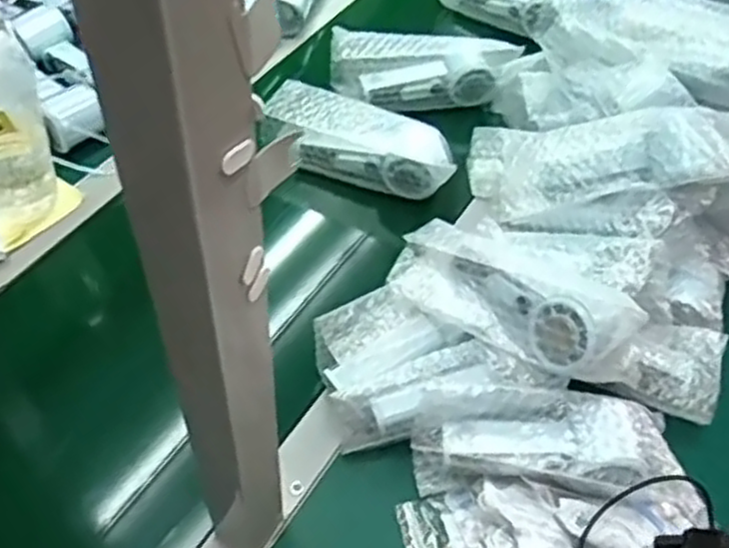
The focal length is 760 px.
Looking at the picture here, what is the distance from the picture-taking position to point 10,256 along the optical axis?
70.3 cm

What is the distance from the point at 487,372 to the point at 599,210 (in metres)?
0.20

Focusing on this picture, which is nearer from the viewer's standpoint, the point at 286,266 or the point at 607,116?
the point at 607,116

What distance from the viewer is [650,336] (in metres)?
0.65

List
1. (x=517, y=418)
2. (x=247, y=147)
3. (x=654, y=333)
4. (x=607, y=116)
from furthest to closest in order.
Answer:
(x=607, y=116), (x=654, y=333), (x=517, y=418), (x=247, y=147)

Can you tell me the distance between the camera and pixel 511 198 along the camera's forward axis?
72.7 centimetres

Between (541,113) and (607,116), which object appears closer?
(607,116)

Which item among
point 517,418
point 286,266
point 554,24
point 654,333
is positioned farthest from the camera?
point 286,266

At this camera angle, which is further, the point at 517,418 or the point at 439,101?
the point at 439,101

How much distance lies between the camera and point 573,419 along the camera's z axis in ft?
1.91

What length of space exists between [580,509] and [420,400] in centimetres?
14.2

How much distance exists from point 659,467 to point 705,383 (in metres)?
0.10

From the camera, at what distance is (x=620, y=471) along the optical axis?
565mm

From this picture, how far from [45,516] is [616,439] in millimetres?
583

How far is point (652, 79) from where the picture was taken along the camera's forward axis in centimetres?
72.5

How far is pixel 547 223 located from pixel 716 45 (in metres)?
0.23

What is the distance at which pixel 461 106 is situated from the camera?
88.3 cm

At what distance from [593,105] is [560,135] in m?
0.09

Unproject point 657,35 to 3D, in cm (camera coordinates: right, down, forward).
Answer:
(28.9, -23.5, 74.9)

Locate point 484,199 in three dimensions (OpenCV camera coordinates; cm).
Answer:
(12.7, -7.9, 80.6)

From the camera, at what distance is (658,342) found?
0.66m

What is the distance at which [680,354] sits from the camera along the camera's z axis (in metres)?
0.64

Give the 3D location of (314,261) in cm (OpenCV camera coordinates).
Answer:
(-6.4, -1.6, 96.0)
